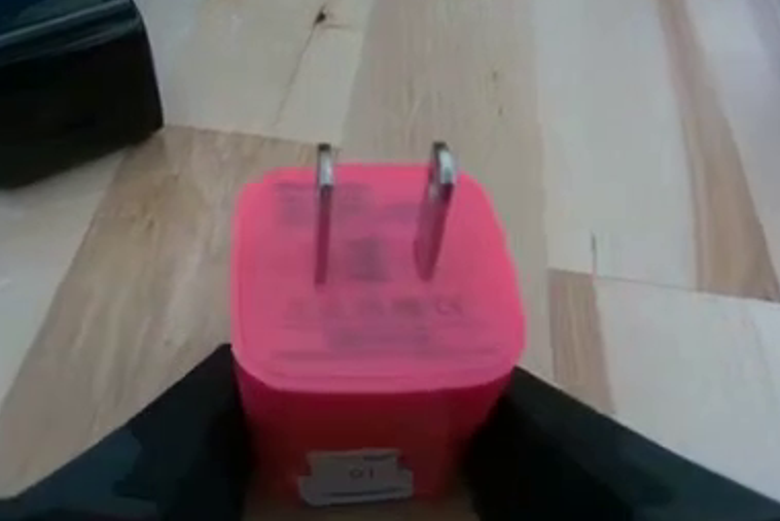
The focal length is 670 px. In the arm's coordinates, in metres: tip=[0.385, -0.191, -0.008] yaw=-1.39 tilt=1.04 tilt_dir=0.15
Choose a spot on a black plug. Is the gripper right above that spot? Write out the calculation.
Black plug: at (29, 66)
Spot straight below the gripper: (363, 379)
Offset right in the image ~ -0.061 m
Offset up in the image ~ 0.050 m
Image right, in the arm's axes = (cos(yaw), sin(yaw)) = (cos(-1.39), sin(-1.39)) = (0.180, -0.984)
Image up, in the arm's axes = (-sin(yaw), cos(yaw)) = (0.984, 0.180)
Move = offset right * image right + offset up * image up = -0.061 * (0.180, -0.984) + 0.050 * (0.984, 0.180) = (0.038, 0.069) m
Goal = tip + move = (0.385, -0.191) + (0.038, 0.069) = (0.423, -0.122) m
Distance to move = sqrt(0.038**2 + 0.069**2) = 0.079 m
Lined up (within 0.02 m)? 0.079 >= 0.02, so no
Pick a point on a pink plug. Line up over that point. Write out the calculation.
Pink plug: at (373, 344)
Spot straight below the gripper: (363, 379)
Offset right in the image ~ -0.004 m
Offset up in the image ~ -0.016 m (as if seen from straight overhead; perspective puts the point's pixel above the landing spot)
Image right, in the arm's axes = (cos(yaw), sin(yaw)) = (cos(-1.39), sin(-1.39)) = (0.180, -0.984)
Image up, in the arm's axes = (-sin(yaw), cos(yaw)) = (0.984, 0.180)
Move = offset right * image right + offset up * image up = -0.004 * (0.180, -0.984) + (-0.016) * (0.984, 0.180) = (-0.016, 0.001) m
Goal = tip + move = (0.385, -0.191) + (-0.016, 0.001) = (0.369, -0.190) m
Distance to move = sqrt((-0.016)**2 + 0.001**2) = 0.016 m
Lined up already (within 0.02 m)? 0.016 < 0.02, so yes
